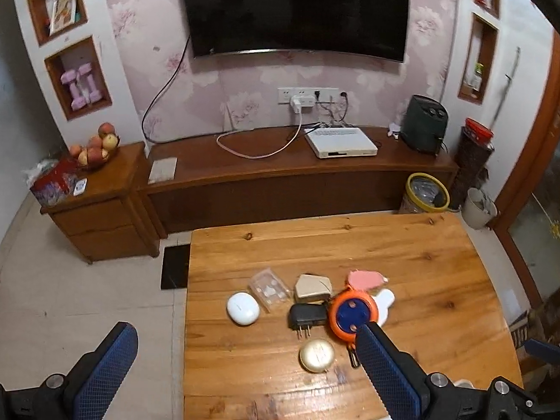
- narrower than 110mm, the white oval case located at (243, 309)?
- yes
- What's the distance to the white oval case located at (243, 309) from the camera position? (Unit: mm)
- ~385mm
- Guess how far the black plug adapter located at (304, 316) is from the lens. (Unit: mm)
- ~367mm
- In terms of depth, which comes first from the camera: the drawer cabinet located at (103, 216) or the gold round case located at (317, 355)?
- the gold round case
